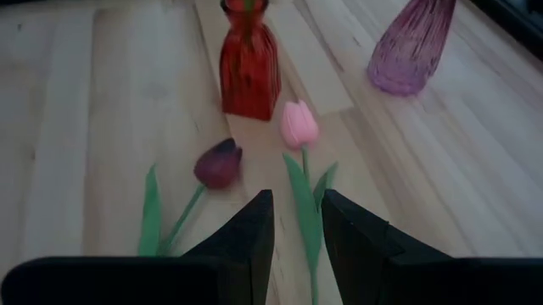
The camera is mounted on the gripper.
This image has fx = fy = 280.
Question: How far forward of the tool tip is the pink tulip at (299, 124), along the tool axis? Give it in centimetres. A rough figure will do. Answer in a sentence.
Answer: Projected onto the approach axis, the distance from the fingertips to the pink tulip at (299, 124) comes to 15 centimetres.

